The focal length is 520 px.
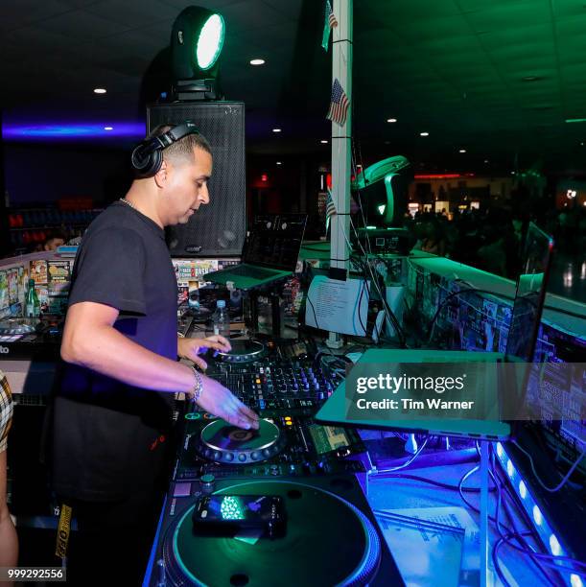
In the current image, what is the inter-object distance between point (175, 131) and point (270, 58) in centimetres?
431

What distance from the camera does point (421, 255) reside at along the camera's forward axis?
260cm

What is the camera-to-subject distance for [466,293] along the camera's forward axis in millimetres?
1642

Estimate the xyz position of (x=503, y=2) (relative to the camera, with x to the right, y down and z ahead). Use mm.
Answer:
(1533, -2115, 3764)

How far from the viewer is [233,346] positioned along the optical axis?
1.84 metres

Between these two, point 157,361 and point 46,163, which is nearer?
point 157,361

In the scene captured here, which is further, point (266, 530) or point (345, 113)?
point (345, 113)

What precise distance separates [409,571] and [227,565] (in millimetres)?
384

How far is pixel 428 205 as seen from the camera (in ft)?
84.1

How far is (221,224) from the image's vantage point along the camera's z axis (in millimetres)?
2469

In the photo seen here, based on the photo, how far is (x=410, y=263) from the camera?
2.37 meters

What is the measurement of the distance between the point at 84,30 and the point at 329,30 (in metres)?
3.27

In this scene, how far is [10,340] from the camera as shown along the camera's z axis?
2.08 metres

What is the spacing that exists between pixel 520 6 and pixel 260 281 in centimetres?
328

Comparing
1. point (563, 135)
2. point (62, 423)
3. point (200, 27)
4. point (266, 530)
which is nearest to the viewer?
point (266, 530)

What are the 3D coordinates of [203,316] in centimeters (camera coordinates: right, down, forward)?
(-42, 10, 241)

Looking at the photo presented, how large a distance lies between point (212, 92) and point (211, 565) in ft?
7.22

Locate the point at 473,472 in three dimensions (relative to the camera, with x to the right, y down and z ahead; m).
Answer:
(0.43, 0.43, 1.24)

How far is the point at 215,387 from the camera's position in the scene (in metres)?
1.07

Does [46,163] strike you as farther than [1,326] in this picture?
Yes

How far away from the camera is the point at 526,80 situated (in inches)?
242

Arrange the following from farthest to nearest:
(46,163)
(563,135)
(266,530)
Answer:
(46,163) > (563,135) > (266,530)

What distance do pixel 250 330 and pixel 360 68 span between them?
4.16m
